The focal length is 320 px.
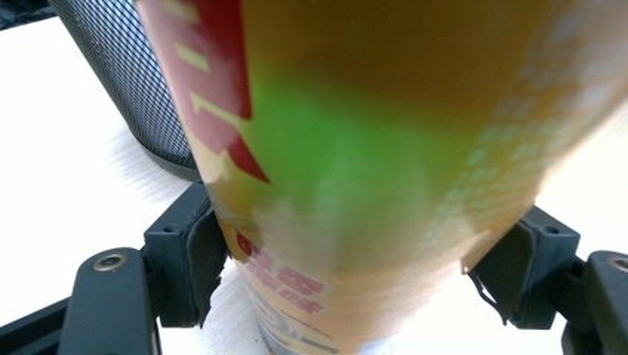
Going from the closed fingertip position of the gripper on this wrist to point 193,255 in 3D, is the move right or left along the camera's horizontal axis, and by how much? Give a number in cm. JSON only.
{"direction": "left", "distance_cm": 3.6}

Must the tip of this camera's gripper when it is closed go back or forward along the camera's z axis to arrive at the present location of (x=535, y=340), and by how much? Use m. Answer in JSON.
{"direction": "forward", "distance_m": 0.039}

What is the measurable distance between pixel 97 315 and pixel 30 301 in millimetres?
167

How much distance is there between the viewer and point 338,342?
0.264 feet

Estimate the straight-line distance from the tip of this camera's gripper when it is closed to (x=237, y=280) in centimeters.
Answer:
9.3

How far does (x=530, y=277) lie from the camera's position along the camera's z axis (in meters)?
0.070

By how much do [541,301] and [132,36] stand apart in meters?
0.171

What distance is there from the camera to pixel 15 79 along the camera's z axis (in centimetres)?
29.2

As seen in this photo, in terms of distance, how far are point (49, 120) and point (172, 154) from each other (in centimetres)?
14.4

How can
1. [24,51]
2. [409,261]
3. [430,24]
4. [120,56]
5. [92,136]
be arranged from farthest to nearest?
[24,51] > [92,136] > [120,56] > [409,261] > [430,24]

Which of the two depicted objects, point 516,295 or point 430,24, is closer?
point 430,24

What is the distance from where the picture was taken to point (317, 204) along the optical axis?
0.146ft

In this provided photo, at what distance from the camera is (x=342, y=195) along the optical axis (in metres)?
0.042

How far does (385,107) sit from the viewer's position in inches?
1.29

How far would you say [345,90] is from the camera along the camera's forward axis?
0.105 feet

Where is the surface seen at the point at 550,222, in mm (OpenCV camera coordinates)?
(53, 10, 72)

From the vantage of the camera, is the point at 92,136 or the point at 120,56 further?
the point at 92,136

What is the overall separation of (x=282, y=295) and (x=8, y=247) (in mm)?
206

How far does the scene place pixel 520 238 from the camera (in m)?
0.072

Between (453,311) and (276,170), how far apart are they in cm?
15.8

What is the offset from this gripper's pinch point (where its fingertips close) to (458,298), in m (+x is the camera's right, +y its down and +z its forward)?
(0.066, 0.055, 0.053)

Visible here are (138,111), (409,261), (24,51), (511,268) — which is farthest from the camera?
(24,51)

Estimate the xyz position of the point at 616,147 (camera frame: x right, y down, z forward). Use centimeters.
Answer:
(22.4, -2.3, 23.6)

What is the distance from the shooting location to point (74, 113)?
0.261 m

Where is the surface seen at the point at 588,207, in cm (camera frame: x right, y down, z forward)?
(17.5, 1.9, 20.3)

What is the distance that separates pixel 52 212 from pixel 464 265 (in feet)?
0.778

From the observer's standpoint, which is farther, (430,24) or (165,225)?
(165,225)
